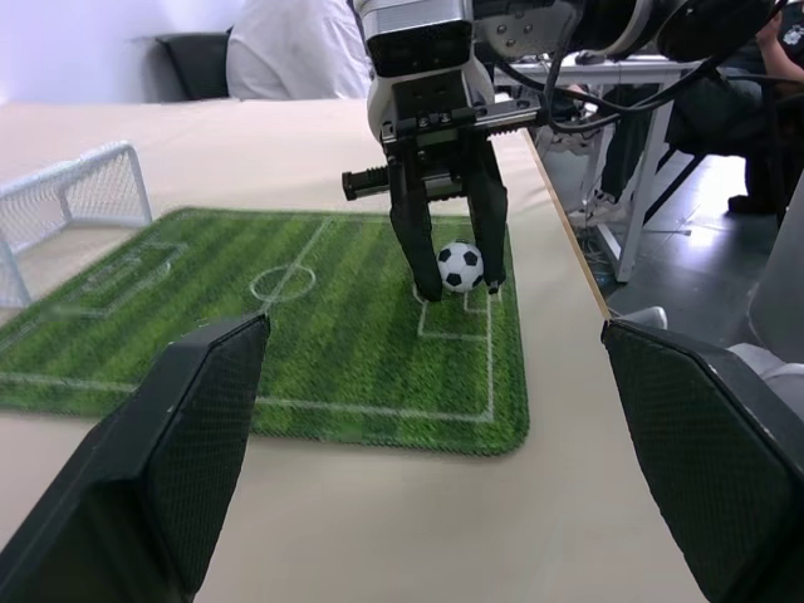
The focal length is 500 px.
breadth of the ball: 2.0 cm
